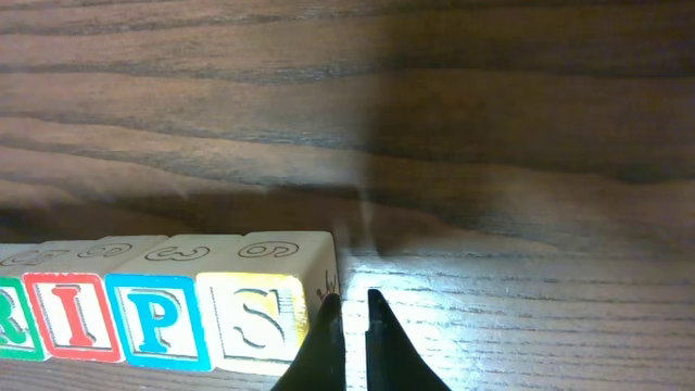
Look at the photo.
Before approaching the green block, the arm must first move 104 millimeters left and 18 millimeters down.
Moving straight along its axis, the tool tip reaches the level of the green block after 10 millimeters.
